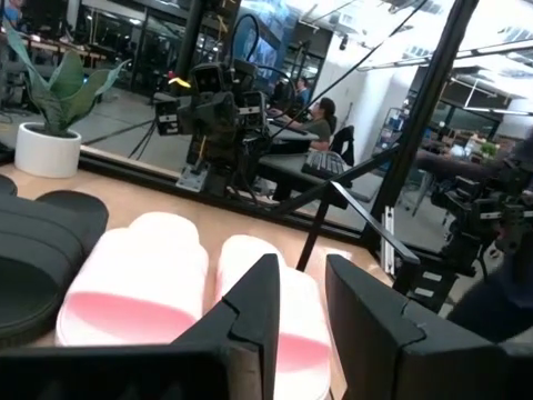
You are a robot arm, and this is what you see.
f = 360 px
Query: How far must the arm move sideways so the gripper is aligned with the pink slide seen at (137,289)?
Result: left 10.4 cm
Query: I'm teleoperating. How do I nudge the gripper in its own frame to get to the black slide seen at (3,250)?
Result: left 19.1 cm, down 5.7 cm, forward 11.9 cm
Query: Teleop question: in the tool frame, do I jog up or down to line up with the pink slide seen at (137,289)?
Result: down
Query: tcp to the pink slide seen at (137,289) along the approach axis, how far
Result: about 12.1 cm
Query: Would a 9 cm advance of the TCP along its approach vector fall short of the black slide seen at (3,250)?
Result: yes
